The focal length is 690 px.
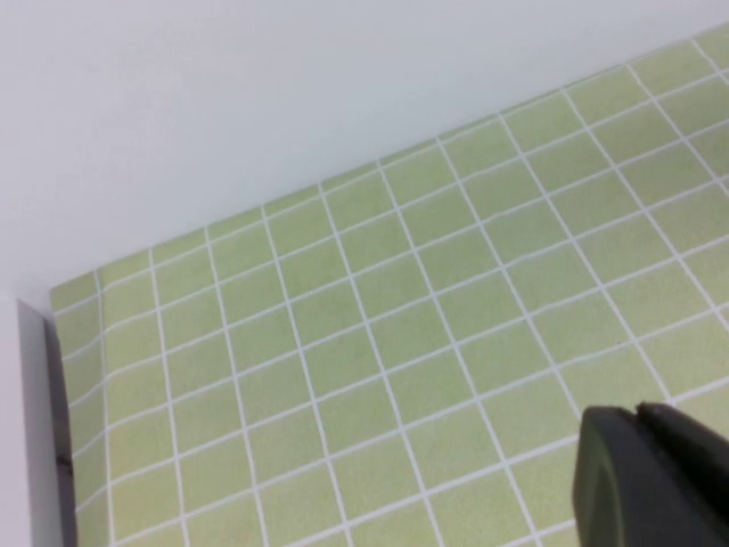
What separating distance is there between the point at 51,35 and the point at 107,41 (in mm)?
32

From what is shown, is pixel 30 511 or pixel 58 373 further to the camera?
pixel 58 373

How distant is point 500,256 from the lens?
1.611ft

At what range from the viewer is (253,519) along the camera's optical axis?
1.417 feet

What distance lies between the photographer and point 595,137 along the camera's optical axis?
52.9 centimetres

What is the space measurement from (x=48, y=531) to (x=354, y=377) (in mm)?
241

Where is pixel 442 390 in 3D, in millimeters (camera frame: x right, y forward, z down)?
(48, 444, 71)

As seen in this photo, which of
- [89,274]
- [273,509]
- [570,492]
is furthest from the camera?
[89,274]

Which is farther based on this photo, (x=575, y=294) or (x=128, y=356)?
(x=128, y=356)

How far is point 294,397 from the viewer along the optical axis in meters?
0.474

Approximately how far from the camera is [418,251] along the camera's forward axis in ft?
1.691

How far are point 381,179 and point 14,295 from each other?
32.5 cm

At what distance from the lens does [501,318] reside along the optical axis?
46.2 centimetres

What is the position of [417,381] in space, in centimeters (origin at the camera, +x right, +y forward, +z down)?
(3.3, 45.3, 6.6)

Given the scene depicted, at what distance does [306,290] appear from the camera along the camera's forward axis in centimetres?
52.5

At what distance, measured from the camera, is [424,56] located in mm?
517

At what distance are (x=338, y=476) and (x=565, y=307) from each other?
18.2 cm

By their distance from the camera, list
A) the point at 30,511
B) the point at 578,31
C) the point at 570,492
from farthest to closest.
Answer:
the point at 578,31 → the point at 30,511 → the point at 570,492

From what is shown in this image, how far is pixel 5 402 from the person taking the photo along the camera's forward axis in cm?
53.8

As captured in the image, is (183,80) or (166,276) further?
(166,276)

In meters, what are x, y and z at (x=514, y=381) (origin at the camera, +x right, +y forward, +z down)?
(0.092, 0.434, 0.063)

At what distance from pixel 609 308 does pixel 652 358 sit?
0.042m

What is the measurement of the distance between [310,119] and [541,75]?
18.9cm
